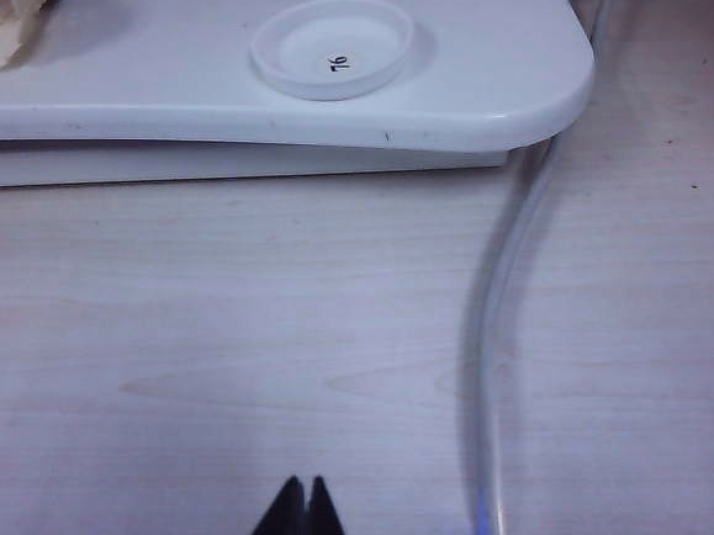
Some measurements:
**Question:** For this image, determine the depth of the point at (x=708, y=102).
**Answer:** 11.8 inches.

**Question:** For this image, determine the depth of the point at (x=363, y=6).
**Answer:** 10.0 inches.

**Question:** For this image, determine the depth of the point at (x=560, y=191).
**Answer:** 10.4 inches.

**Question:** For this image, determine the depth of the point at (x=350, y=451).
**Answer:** 7.5 inches.

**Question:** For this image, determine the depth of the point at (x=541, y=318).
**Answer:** 8.6 inches.

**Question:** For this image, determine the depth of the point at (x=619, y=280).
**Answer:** 9.0 inches.

